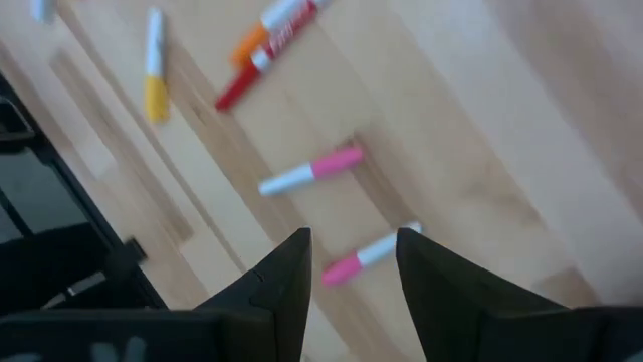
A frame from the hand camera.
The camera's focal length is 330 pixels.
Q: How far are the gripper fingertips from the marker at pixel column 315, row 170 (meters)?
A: 0.13
